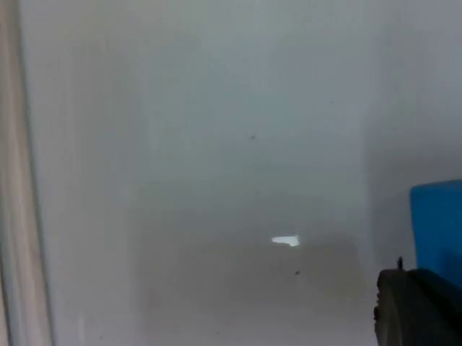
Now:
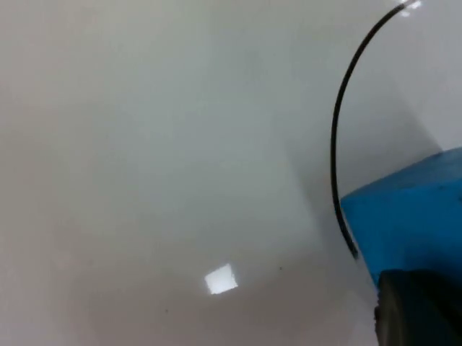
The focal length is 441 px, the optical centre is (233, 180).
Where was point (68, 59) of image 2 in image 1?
out of view
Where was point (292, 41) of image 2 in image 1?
out of view
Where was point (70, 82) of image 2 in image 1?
out of view
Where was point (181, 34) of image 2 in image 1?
out of view
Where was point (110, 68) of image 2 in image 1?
out of view
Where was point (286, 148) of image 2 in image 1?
out of view
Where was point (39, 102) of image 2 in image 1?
out of view
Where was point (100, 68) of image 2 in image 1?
out of view
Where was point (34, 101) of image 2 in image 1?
out of view
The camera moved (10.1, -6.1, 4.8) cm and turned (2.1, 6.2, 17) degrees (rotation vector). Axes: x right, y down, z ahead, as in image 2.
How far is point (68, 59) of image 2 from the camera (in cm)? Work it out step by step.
Match in image 1: out of view, so can't triangulate
Depth ≈ 12.5 cm
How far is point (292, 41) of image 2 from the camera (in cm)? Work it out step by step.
Match in image 1: out of view, so can't triangulate
Depth ≈ 14.9 cm
